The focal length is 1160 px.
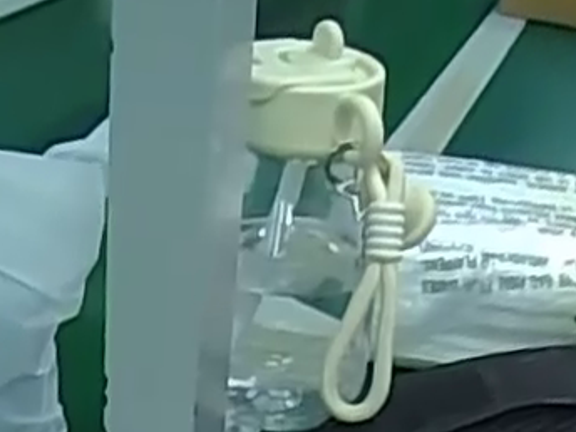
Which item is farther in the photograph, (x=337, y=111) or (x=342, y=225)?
(x=342, y=225)

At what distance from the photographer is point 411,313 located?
0.54 meters

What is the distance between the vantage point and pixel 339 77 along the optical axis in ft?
1.47

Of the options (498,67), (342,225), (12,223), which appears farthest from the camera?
(498,67)

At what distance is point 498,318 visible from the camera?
541 millimetres

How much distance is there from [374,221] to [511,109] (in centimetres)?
62.4

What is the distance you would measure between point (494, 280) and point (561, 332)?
4.1cm

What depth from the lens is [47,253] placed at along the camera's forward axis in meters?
0.43

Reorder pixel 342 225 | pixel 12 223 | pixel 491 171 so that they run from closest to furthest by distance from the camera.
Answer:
pixel 12 223, pixel 342 225, pixel 491 171

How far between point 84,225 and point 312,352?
0.586 feet

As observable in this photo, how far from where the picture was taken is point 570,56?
1.10m

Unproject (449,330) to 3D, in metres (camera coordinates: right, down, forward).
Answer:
(0.076, 0.054, 0.543)

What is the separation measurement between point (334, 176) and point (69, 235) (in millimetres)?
105

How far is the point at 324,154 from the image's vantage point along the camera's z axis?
451 mm

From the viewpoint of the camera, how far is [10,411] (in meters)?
0.45

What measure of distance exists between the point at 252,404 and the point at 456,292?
10.7 cm

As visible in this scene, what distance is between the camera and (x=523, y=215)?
1.883 ft

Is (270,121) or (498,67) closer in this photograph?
(270,121)

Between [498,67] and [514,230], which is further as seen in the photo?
[498,67]

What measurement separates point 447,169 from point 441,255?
0.321 feet

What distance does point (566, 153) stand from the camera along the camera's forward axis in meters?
1.10

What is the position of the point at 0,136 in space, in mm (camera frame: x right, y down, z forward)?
(-269, -75, 1079)

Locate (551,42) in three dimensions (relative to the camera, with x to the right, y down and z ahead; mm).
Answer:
(250, -164, 1099)
